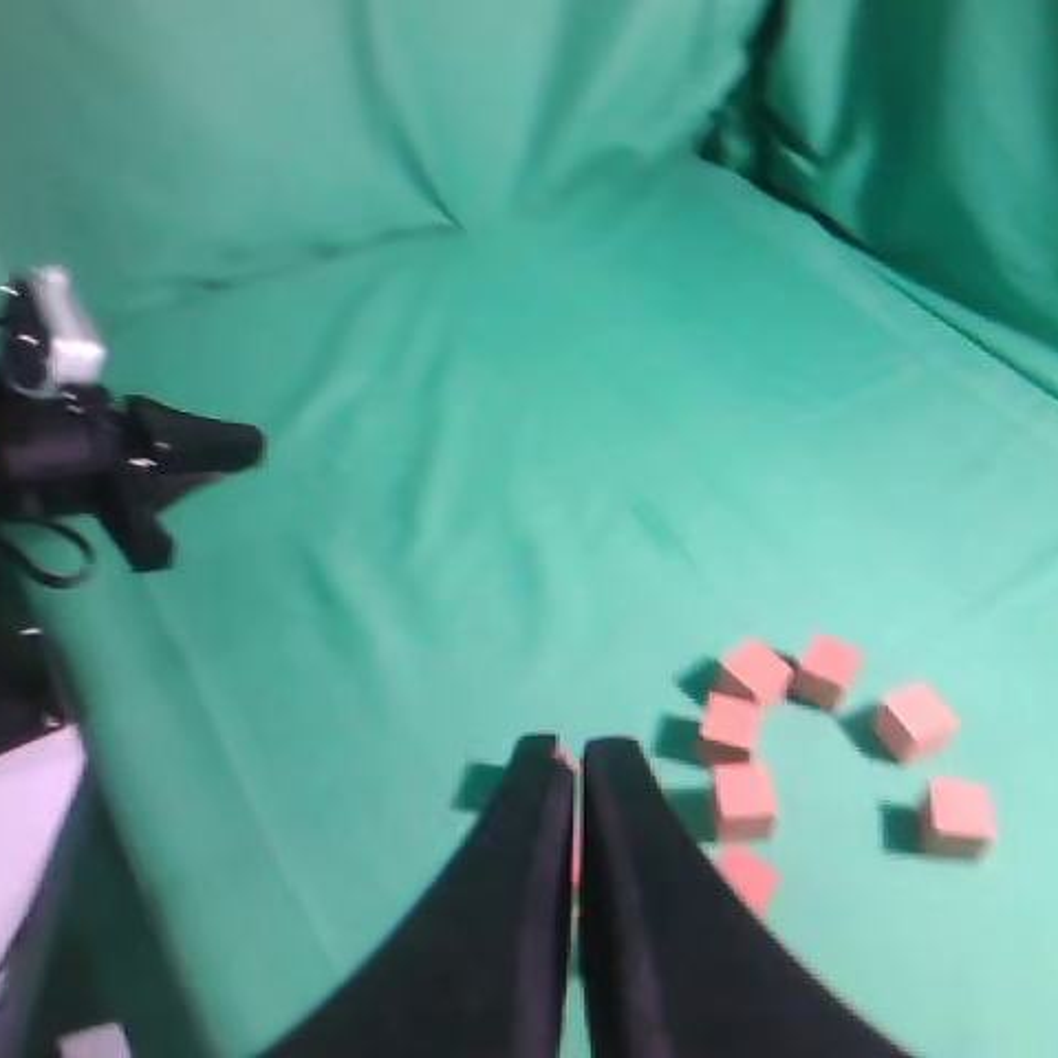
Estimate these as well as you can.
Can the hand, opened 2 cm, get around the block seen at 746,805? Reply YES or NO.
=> NO
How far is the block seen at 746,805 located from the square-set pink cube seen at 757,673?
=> 9.0 cm
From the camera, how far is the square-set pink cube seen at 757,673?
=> 63.0 cm
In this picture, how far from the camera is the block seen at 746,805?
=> 56.2 cm
